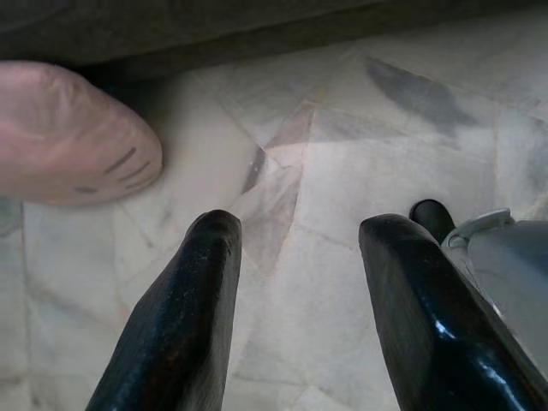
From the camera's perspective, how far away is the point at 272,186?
695 millimetres

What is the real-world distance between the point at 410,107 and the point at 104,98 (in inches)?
20.48

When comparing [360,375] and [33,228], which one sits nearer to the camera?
[360,375]

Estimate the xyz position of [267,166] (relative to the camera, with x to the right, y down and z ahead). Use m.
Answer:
(-0.017, -0.075, 0.697)

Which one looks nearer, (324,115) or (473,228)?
(473,228)

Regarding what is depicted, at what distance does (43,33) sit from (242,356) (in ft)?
2.066

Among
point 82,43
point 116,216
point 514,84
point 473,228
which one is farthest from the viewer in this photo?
point 116,216

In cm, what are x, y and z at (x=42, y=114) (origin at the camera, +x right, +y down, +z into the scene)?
(-31.7, -12.2, 47.0)

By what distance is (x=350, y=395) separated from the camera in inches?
25.91

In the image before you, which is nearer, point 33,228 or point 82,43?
point 82,43

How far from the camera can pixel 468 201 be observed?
0.603 meters

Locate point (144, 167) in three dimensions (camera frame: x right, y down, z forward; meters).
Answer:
(-0.254, -0.071, 0.671)

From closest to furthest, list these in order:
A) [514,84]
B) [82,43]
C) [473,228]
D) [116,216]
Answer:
[473,228] → [82,43] → [514,84] → [116,216]

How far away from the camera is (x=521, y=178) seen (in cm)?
58.5

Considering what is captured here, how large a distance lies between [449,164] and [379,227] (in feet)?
1.949

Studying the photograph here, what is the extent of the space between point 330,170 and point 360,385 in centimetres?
41.0

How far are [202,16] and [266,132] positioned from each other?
0.316m

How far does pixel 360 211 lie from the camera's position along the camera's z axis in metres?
0.649

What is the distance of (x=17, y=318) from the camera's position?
0.887 m

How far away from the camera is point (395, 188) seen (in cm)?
63.2

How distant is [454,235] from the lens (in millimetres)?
369

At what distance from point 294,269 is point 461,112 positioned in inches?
16.34

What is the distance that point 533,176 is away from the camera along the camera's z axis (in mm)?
580
